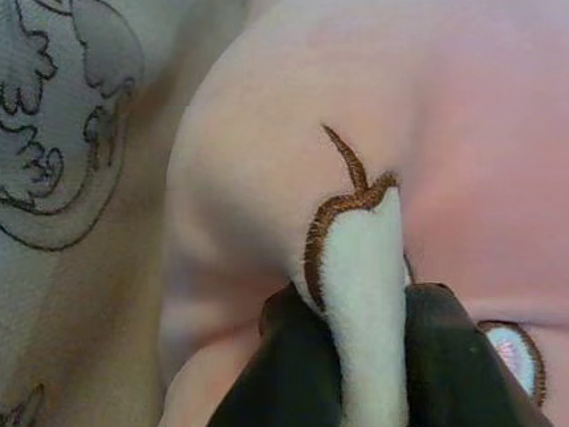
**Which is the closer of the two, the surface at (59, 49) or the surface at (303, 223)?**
The surface at (303, 223).

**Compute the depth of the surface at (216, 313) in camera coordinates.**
4.2 in.

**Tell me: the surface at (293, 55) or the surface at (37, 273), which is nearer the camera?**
The surface at (293, 55).

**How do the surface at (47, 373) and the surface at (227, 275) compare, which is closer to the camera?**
The surface at (227, 275).

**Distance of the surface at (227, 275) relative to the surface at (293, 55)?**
1.7 in.

